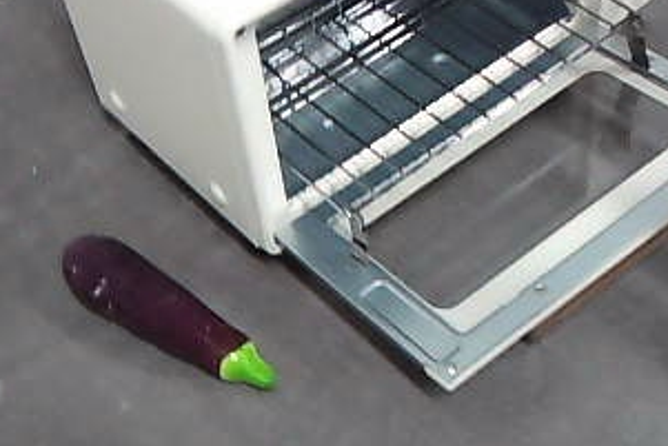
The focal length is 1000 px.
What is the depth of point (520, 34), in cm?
73.1
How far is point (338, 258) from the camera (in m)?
0.607
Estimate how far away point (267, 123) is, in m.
0.553
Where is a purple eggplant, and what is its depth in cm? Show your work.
Position in the image: (114, 282)
Endpoints: (152, 342), (187, 291)
Apparent size = √((187 − 152)² + (342 − 291)²) = 62 px
True size ≈ 3.8 cm
Distance = focal length × true size ÷ apparent size = 1000 × 3.8 ÷ 62 = 61.3 cm
